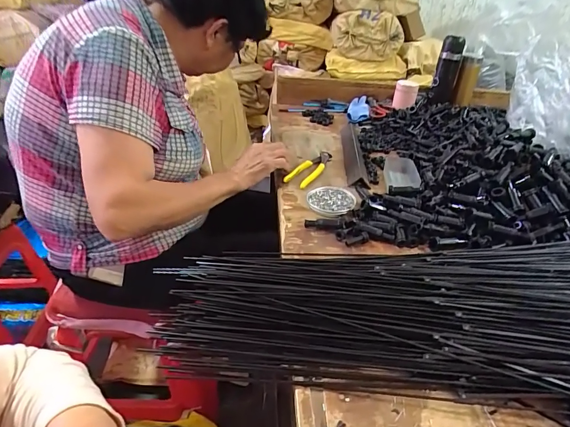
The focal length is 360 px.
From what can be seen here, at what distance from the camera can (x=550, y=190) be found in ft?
2.026

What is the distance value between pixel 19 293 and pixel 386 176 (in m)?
1.270

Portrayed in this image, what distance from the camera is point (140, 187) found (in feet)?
1.858

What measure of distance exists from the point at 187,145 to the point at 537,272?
62.1 cm

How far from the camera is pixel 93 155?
1.816 ft

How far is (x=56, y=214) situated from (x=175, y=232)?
209 mm

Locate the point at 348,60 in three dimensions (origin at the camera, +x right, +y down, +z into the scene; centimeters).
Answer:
(35.3, -84.8, 197.2)

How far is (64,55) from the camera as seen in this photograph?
0.572 meters

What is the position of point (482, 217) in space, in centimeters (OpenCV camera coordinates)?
(33.7, 0.7, 59.7)

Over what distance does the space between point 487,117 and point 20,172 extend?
100.2 cm

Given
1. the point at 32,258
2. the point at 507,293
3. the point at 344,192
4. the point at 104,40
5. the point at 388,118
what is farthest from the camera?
the point at 32,258

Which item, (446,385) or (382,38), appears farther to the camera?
(382,38)

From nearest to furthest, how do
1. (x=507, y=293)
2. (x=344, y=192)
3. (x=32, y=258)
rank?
1. (x=507, y=293)
2. (x=344, y=192)
3. (x=32, y=258)

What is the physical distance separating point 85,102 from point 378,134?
2.171 ft

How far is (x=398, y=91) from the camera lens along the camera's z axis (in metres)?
1.015

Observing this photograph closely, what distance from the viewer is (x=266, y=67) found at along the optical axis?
211.3cm

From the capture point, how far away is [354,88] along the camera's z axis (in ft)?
3.581

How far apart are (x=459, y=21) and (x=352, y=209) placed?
2.258 m

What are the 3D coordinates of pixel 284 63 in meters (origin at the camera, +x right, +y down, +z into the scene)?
(0.001, -0.879, 2.119)

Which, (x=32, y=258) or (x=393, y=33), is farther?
(x=393, y=33)

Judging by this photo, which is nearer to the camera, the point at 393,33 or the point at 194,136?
the point at 194,136

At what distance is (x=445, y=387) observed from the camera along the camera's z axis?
369 millimetres

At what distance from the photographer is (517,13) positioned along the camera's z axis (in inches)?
71.96
